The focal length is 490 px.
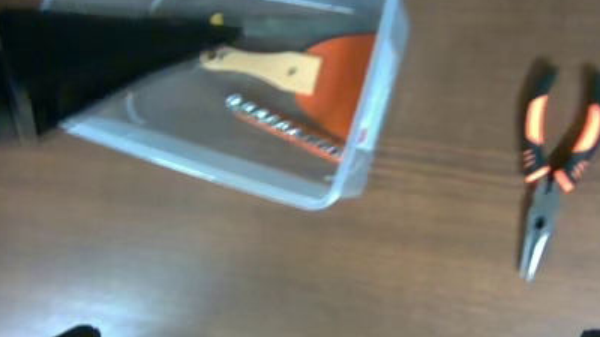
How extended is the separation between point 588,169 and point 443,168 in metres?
0.11

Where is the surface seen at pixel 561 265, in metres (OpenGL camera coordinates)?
(0.203, -0.076, -0.360)

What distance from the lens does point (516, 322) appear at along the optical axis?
0.37 m

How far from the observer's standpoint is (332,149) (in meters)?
0.44

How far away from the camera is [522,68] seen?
383 mm

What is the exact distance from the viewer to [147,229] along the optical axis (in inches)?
20.45

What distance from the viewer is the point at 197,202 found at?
1.632 feet

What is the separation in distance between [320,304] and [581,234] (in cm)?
22.5

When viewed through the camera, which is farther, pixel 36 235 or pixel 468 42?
pixel 36 235

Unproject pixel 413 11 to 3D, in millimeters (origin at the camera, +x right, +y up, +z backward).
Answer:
(100, 139, -424)

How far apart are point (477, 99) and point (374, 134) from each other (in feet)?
0.30

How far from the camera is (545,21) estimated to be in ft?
1.24

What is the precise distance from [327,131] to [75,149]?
0.997 ft

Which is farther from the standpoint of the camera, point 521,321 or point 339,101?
point 339,101

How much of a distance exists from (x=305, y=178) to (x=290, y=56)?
0.11 meters

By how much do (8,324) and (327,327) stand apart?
1.302ft

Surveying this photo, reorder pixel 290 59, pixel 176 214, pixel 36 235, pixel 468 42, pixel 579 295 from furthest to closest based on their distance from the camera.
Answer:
pixel 36 235 > pixel 176 214 > pixel 290 59 > pixel 468 42 > pixel 579 295

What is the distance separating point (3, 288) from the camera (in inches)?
23.44

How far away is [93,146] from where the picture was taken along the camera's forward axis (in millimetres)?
558

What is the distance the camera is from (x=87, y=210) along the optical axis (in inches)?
21.81

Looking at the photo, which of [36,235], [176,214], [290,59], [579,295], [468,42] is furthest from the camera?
[36,235]

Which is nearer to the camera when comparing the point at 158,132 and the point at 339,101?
the point at 339,101

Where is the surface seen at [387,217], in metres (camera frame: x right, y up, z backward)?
(0.077, -0.043, -0.418)
